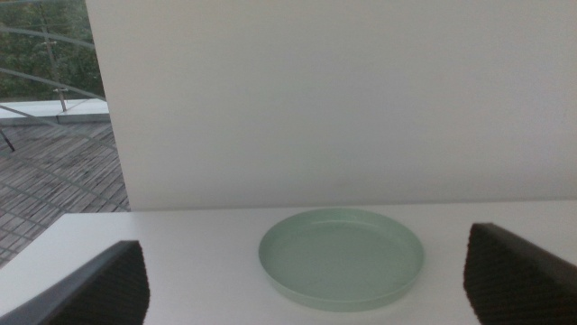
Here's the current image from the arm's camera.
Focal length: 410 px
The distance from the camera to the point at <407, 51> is 571 millimeters.
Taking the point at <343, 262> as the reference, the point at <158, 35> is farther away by 87 millimeters.
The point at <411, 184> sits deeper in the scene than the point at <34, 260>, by 138 millimeters.
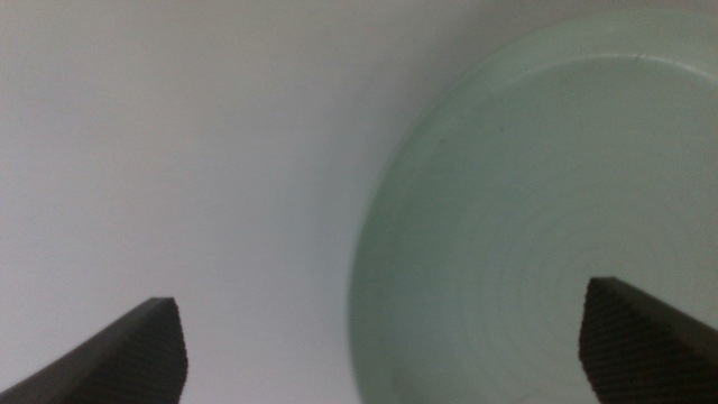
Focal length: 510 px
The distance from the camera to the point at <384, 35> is 175 millimeters.
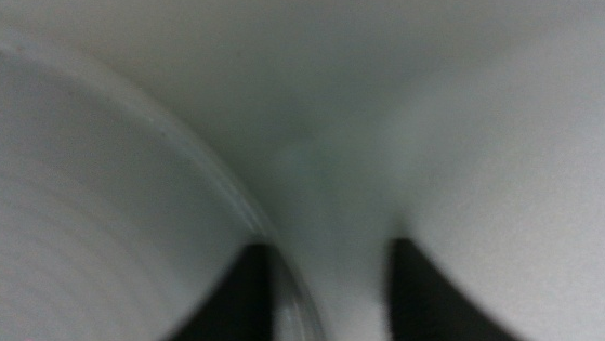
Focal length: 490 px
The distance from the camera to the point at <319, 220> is 118 millimeters.
